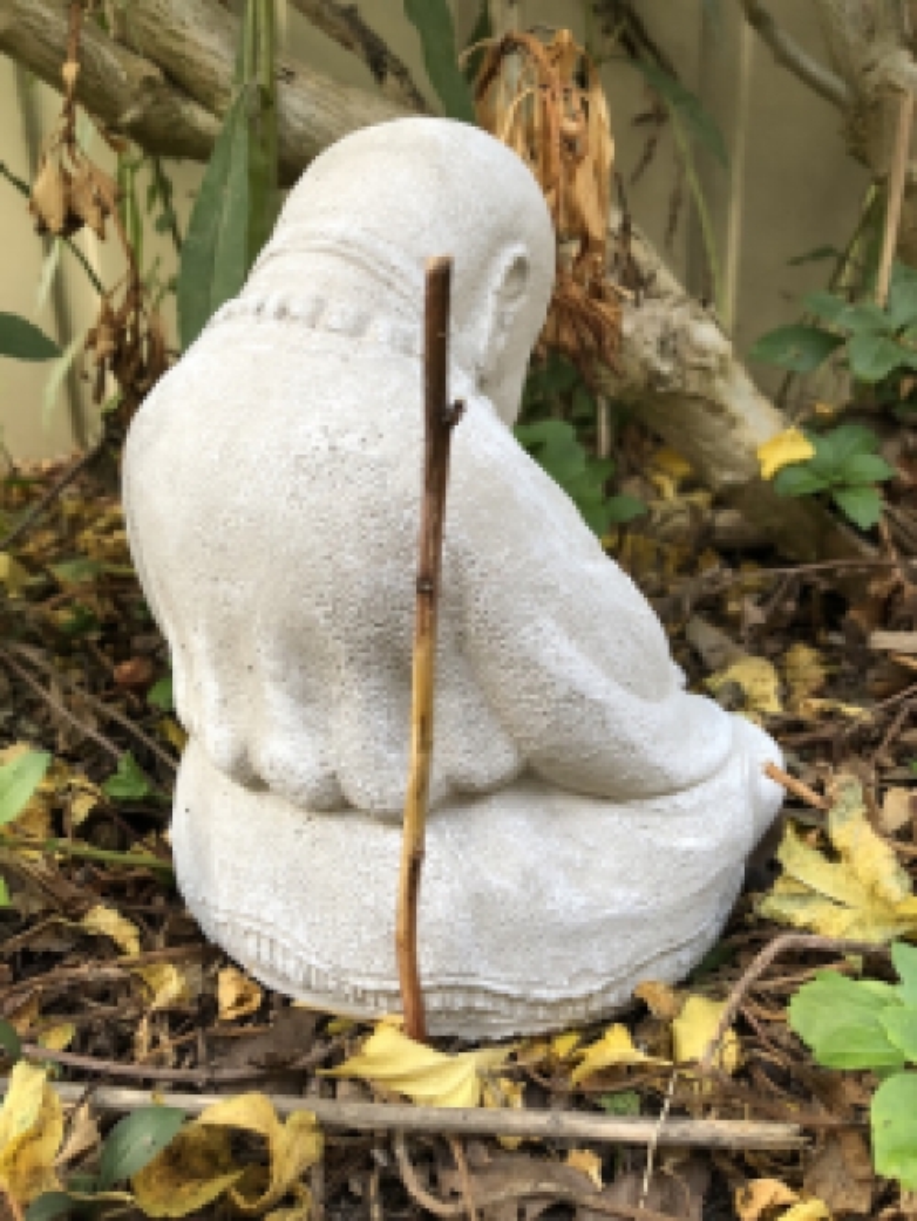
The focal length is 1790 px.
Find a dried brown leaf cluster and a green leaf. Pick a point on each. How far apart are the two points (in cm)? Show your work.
Dried brown leaf cluster: pixel (563, 169), depth ≈ 70.8 cm
Green leaf: pixel (217, 228), depth ≈ 70.7 cm
Offset in the image plane ≈ 13.9 cm
Depth offset = 70.8 - 70.7 = 0.1 cm
Distance = √(offset in the image plane² + depth offset²) = √(13.9² + 0.1²) = 13.9 cm
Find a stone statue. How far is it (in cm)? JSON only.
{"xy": [331, 611], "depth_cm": 54.3}
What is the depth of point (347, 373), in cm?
54.0
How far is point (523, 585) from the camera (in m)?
0.550
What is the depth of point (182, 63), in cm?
80.3
